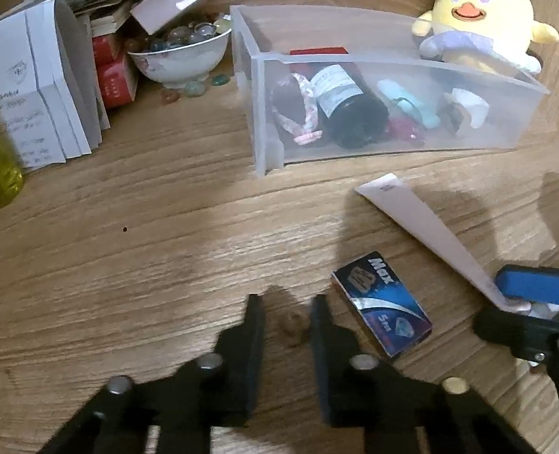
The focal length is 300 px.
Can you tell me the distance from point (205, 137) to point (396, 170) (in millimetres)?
142

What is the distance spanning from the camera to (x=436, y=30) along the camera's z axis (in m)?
0.265

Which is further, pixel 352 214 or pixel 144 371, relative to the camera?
pixel 352 214

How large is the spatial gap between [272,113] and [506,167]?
0.681ft

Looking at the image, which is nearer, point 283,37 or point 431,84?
point 431,84

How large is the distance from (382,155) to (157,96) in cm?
22.1

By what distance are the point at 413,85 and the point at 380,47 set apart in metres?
0.171

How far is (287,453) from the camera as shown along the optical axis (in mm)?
92

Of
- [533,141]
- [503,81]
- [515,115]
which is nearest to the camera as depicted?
[503,81]

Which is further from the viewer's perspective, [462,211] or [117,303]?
[462,211]

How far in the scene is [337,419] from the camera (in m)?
0.066

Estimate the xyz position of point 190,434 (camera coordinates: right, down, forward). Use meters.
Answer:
(-0.020, 0.045, 0.052)

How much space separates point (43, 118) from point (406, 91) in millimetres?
256

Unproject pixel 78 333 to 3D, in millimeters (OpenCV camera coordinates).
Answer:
(-102, 53, 120)

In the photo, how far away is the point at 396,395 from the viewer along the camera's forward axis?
6.3 centimetres

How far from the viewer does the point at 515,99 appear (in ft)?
0.560

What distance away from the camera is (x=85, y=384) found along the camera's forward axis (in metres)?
0.104

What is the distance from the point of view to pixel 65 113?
16.8 cm

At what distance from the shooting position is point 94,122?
205 mm

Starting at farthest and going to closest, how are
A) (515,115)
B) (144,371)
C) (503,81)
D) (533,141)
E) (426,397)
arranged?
(533,141) → (515,115) → (503,81) → (144,371) → (426,397)

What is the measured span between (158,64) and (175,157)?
0.347 feet

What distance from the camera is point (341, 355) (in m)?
0.083

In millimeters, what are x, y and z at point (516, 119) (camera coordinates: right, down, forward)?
(207, -95, 190)
